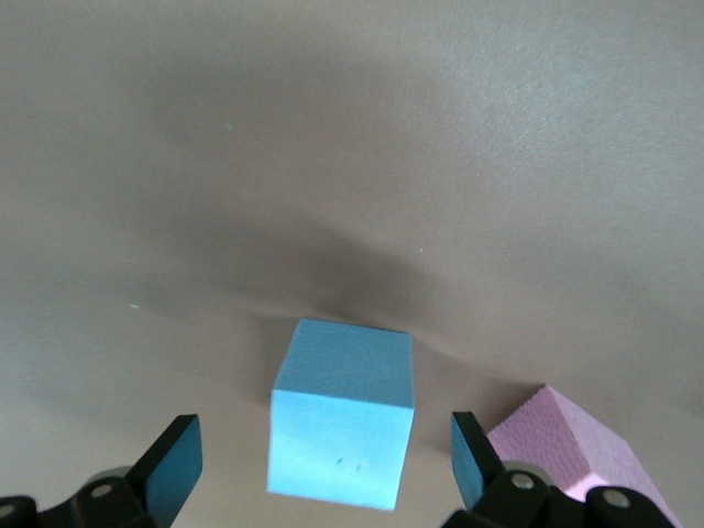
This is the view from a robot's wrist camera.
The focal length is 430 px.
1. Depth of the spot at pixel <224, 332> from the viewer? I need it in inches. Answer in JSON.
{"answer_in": 9.2}
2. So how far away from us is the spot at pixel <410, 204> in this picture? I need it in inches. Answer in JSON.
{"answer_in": 7.8}
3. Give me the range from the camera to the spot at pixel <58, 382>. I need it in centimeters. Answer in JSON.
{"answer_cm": 25.7}
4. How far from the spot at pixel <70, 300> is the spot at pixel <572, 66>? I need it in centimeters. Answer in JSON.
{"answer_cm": 27.2}
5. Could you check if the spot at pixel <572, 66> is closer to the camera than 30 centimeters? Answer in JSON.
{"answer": true}
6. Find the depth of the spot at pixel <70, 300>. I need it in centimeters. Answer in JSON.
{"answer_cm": 23.3}
